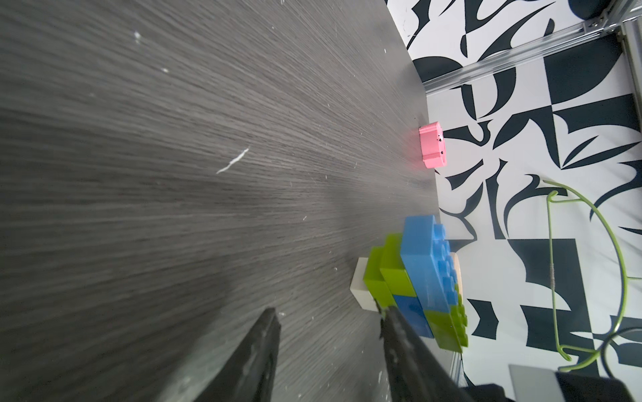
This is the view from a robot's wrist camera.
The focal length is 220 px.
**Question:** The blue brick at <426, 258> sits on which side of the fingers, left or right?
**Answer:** right

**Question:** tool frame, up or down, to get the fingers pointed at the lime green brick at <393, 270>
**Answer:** down

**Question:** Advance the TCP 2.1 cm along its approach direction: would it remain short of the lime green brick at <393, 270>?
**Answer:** yep

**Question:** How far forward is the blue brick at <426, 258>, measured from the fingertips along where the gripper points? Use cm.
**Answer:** about 3.8 cm

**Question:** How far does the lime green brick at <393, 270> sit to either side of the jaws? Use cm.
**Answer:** 4.3 cm right

